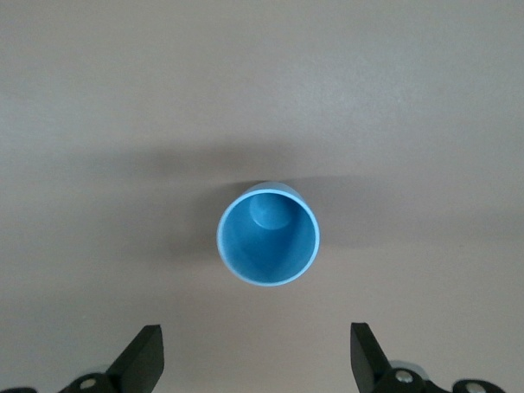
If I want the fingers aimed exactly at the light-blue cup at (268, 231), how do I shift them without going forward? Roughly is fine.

1 millimetre to the right and 13 millimetres up.

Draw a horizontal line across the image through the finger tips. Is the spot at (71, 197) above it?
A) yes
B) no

A) yes

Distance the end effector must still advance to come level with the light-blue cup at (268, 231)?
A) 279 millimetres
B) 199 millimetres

B) 199 millimetres

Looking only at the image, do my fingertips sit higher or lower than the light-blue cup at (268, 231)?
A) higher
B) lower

B) lower

